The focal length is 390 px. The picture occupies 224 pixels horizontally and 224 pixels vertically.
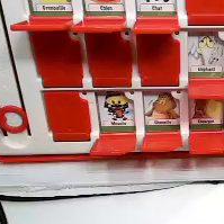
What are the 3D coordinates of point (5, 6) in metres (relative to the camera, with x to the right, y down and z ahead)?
(-0.061, -0.063, 0.264)

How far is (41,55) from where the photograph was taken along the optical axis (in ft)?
0.896

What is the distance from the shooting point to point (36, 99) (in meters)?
0.286

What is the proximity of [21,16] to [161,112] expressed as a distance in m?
0.105

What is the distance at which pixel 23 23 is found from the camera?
0.840ft

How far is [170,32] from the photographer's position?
0.241 meters

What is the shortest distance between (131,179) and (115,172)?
0.042 feet

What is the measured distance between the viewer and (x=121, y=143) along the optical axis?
277mm

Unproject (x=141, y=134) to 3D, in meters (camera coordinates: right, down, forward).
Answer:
(0.020, 0.016, 0.284)

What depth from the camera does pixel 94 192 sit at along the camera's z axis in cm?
30.0

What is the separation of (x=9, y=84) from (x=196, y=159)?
0.137 m

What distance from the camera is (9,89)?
0.285 metres

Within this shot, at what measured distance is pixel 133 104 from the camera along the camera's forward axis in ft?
0.919

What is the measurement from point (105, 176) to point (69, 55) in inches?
3.56

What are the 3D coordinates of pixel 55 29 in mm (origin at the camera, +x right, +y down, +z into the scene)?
(-31, -48, 251)

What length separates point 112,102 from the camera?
282 mm
